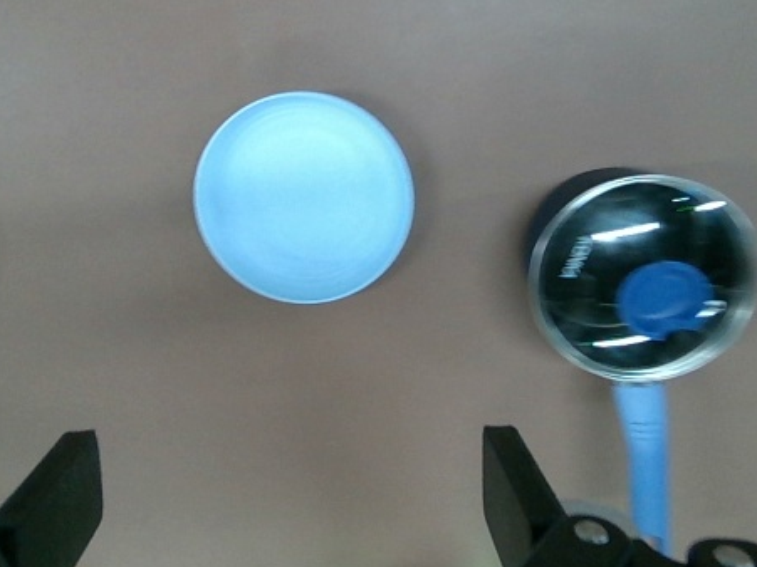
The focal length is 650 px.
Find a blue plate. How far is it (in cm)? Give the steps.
Position in the image: (302, 188)
Endpoints: (193, 197), (413, 197)
Size in pixels = 413 - 193 = 220 px
Actual size: about 20.1 cm
Distance from the camera = focal length * actual size / size in pixels = 650 * 20.1 / 220 = 59.4 cm
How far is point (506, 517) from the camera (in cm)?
12.7
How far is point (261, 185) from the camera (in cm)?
61.2
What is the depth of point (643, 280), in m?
0.52
